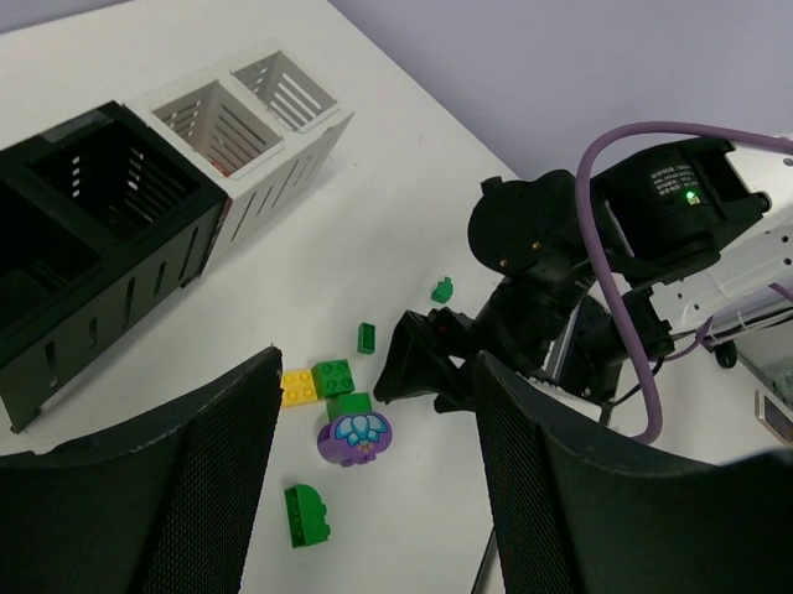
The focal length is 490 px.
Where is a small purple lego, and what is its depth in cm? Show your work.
Pixel: (353, 439)
Edges: (317, 445), (392, 433)
Size in pixels = √((392 − 317)² + (445 − 433)²) = 76 px
Real size ≈ 7.0 cm
Distance from the camera = focal length × real size ÷ size in pixels = 490 × 7.0 ÷ 76 = 45.1 cm
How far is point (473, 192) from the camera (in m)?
0.761
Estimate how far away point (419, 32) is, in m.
0.809
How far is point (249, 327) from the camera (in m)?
0.467
